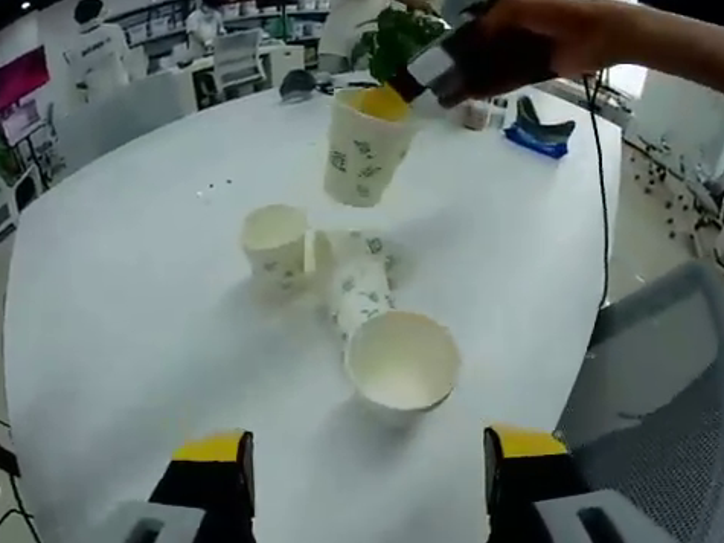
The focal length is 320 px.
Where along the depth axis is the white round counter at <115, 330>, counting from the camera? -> I'd say 30.2 cm.
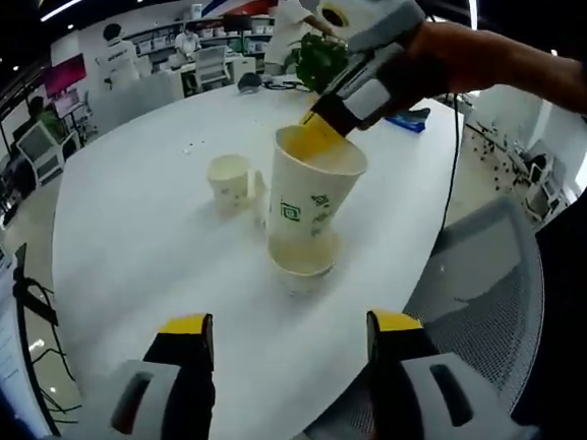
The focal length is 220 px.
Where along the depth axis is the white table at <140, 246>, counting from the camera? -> I'd say 30.0 cm.
